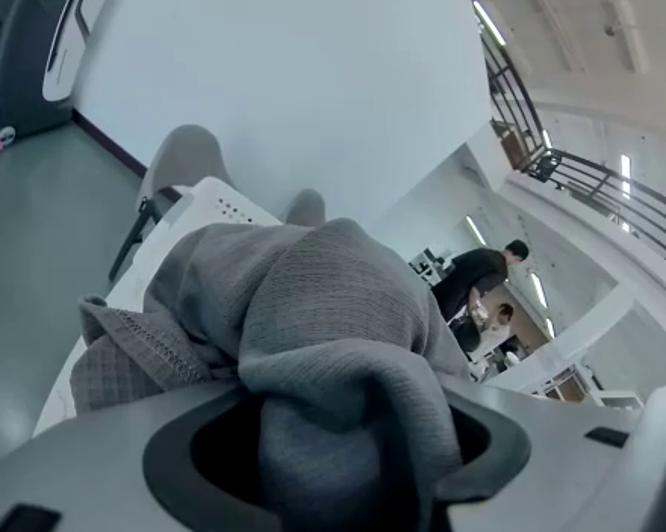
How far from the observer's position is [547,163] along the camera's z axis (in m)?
2.58

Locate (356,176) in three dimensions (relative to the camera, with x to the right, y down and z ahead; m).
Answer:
(0.150, -0.588, 1.422)

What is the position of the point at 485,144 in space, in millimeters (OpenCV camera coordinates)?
(2075, -1668, 2536)

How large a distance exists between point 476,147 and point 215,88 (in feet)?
10.15

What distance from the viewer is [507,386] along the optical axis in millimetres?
1670

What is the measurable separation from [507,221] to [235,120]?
4.65 meters

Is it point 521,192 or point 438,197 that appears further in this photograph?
point 438,197

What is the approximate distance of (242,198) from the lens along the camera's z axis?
0.40m

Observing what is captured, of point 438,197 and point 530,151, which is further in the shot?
point 438,197

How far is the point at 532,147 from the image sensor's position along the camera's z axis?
2672mm

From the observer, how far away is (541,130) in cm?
237.5

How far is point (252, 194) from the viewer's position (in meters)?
1.42

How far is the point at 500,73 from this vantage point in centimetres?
206.8

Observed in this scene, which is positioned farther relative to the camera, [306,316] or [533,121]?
[533,121]

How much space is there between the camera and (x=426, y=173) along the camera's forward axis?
144.3cm

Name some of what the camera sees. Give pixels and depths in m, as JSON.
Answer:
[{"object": "grey garment", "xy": [344, 396], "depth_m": 0.072}]

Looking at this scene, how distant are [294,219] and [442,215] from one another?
13.613ft

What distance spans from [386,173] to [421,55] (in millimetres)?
761
